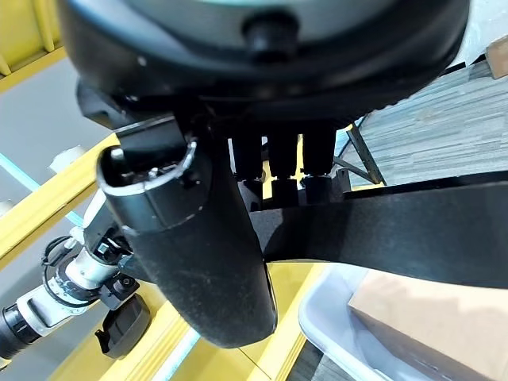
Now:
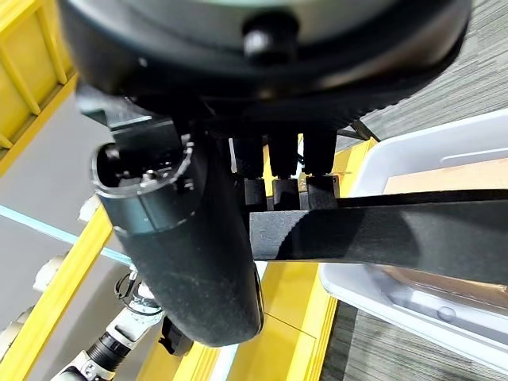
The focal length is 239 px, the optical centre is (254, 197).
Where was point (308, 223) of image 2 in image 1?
moved
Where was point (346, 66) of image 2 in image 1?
on the gripper
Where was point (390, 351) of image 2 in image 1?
out of view
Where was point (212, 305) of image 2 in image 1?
on the gripper
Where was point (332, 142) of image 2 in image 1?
on the gripper
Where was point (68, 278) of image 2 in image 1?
[11, 230]
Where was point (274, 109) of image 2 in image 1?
on the gripper
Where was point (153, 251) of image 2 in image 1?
on the gripper
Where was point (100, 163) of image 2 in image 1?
on the gripper
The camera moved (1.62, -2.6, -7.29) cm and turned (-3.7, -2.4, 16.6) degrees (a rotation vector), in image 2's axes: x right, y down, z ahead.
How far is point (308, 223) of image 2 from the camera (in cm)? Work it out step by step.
Match in image 1: it moved, so can't triangulate
Depth ~ 10.0 cm
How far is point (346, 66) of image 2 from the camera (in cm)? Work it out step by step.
Match in image 1: it moves with the camera, so can't triangulate
Depth ~ 5.0 cm
